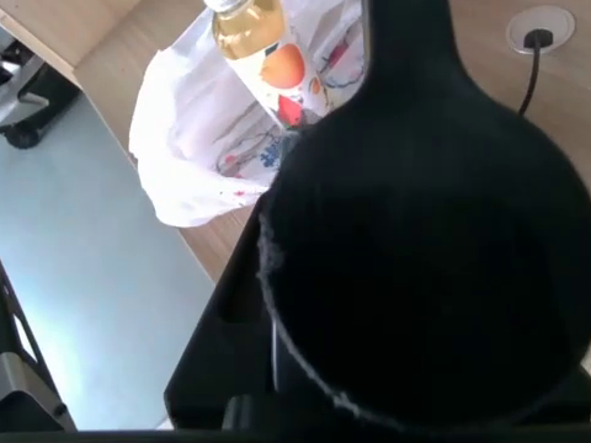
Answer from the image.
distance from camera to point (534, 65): 14 in
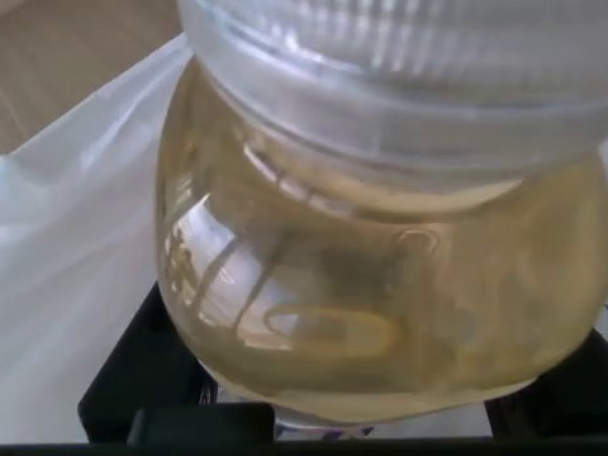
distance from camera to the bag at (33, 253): 7 in
